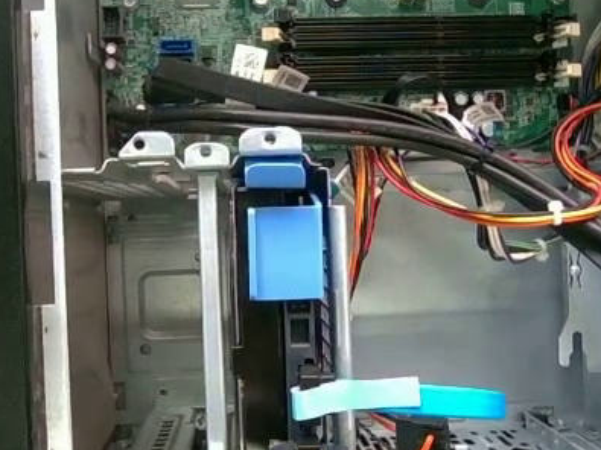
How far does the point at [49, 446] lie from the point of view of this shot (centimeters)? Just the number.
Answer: 15.2
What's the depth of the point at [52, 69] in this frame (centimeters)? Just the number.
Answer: 15.4
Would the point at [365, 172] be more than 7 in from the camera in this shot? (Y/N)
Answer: Y
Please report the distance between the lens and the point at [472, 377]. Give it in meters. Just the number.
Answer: 0.335
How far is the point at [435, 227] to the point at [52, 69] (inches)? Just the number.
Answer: 9.2
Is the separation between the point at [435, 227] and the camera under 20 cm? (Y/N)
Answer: N
